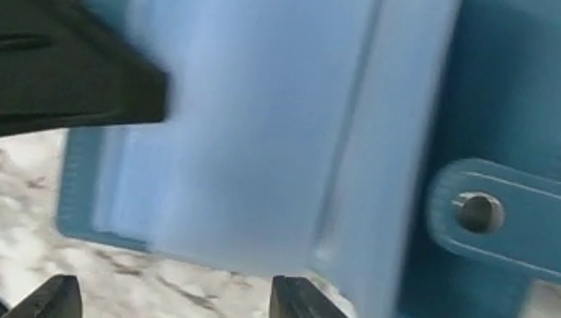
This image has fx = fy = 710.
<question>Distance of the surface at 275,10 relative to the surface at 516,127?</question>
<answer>6.5 centimeters.</answer>
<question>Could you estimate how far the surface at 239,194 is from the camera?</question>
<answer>20.1 centimeters.</answer>
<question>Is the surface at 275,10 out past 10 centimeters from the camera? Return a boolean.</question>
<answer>True</answer>
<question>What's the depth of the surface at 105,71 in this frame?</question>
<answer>18.3 centimeters.</answer>
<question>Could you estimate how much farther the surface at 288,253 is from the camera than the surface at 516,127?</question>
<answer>3.3 centimeters.</answer>
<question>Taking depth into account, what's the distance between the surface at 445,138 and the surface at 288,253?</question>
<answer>5.5 centimeters.</answer>
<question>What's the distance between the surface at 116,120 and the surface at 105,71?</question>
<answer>1.4 centimeters.</answer>
